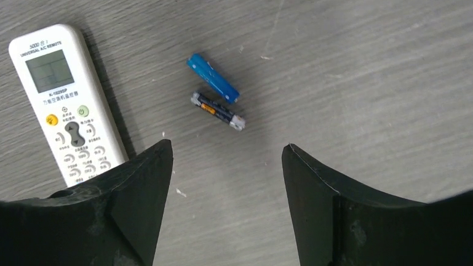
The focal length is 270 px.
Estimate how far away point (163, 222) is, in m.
0.223
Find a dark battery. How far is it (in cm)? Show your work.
Position in the image: (200, 100)
Endpoints: (192, 95), (244, 127)
Span in the image = sqrt((244 - 192)**2 + (127 - 95)**2) = 61 px
Actual span ~ 4.3 cm
Depth = focal length * actual span / span in the image = 270 * 4.3 / 61 = 19.0 cm
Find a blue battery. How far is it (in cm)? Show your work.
Position in the image: (200, 66)
Endpoints: (190, 57), (237, 99)
Span in the image = sqrt((237 - 190)**2 + (99 - 57)**2) = 63 px
Actual span ~ 4.3 cm
Depth = focal length * actual span / span in the image = 270 * 4.3 / 63 = 18.4 cm
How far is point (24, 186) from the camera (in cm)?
22.7
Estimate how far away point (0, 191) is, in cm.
23.0
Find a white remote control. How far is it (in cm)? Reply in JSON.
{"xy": [48, 52], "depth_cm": 17.5}
